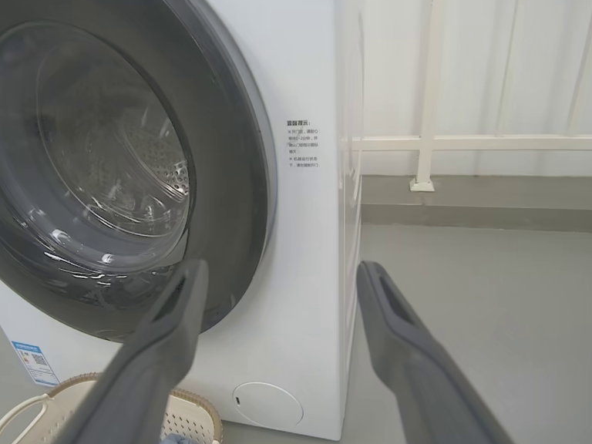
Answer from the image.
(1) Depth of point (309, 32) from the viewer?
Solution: 327 mm.
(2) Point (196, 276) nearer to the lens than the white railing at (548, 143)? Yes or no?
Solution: Yes.
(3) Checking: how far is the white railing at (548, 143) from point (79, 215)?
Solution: 1278 mm.
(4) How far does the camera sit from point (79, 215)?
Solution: 529 mm.
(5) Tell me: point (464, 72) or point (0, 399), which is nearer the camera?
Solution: Point (0, 399).
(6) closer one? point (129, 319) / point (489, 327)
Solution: Point (129, 319).
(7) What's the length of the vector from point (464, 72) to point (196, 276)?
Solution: 1300 mm.
